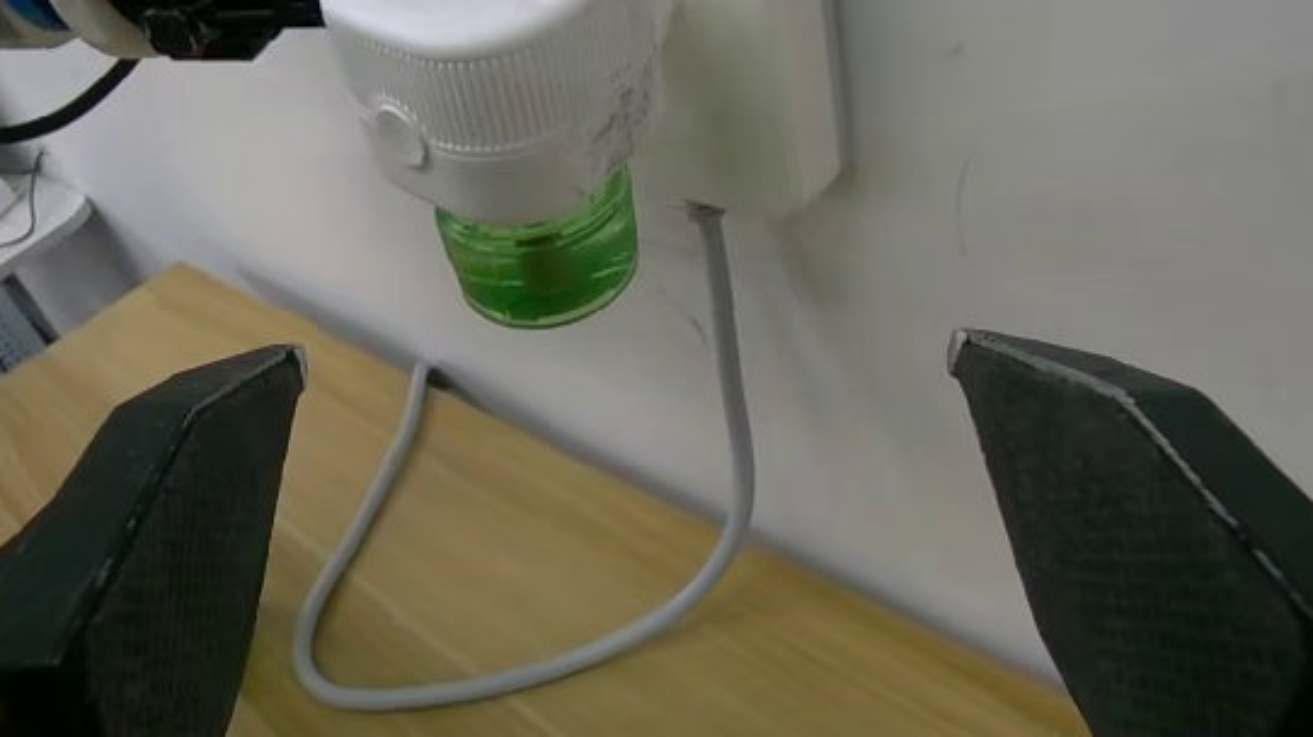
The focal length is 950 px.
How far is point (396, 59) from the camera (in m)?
0.15
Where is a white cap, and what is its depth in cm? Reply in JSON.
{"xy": [497, 23], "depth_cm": 14.5}
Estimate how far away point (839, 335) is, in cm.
28.6
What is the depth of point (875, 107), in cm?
23.4
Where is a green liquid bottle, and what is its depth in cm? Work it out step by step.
Pixel: (546, 272)
Edges: (458, 278), (635, 238)
Span in the image = √((635 − 458)² + (278 − 238)²) = 181 px
Physical span ≈ 3.8 cm
Distance = focal length × physical span / span in the image = 950 × 3.8 / 181 = 19.9 cm
